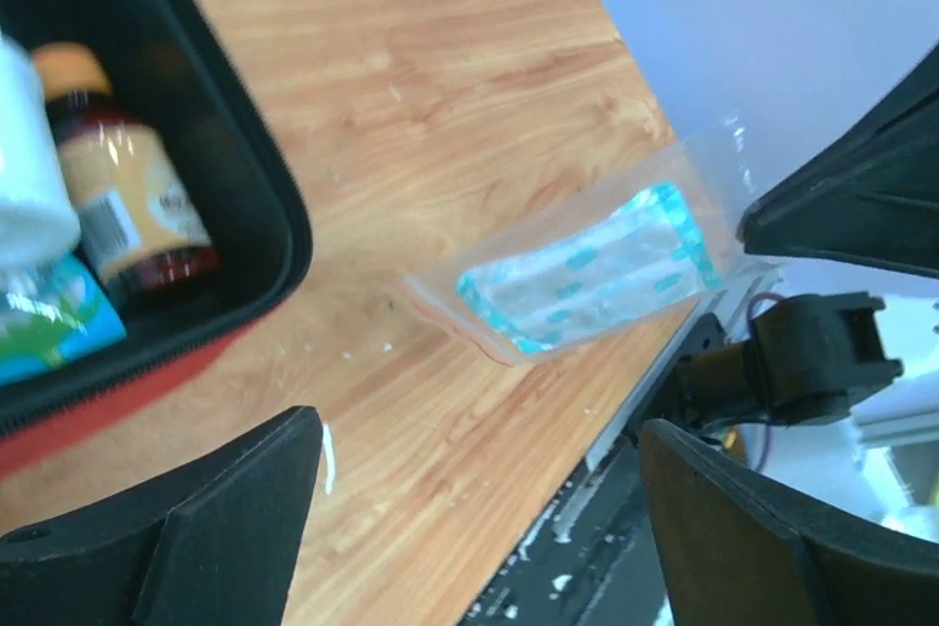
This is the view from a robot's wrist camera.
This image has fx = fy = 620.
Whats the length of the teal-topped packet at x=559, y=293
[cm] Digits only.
8
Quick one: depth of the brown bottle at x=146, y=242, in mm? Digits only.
223
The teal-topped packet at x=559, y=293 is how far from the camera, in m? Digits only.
0.22
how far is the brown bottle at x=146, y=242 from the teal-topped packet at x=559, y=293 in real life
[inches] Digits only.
6
